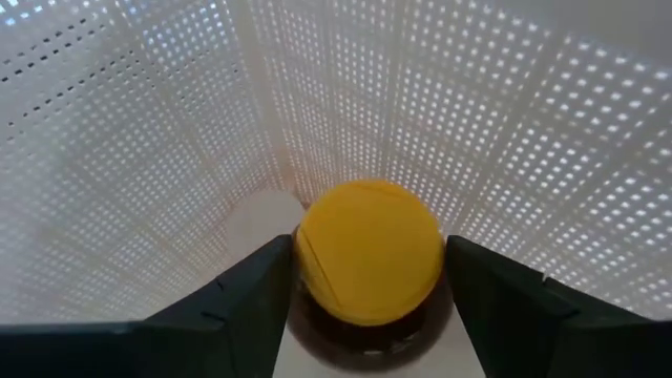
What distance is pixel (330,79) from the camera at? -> 13.9 cm.
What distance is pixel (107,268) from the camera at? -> 15.7 cm.
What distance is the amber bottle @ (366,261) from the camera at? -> 9.8 cm.
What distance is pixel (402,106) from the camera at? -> 12.3 cm.
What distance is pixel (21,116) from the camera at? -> 10.4 cm.
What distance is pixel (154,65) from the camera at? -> 12.9 cm.
